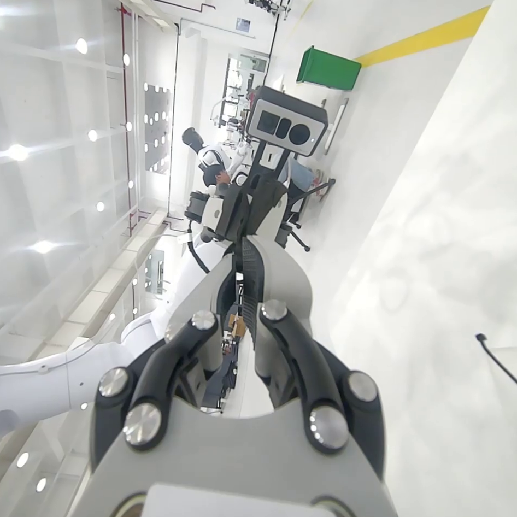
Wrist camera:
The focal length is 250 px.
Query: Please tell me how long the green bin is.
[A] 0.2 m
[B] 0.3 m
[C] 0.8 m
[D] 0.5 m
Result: [D] 0.5 m
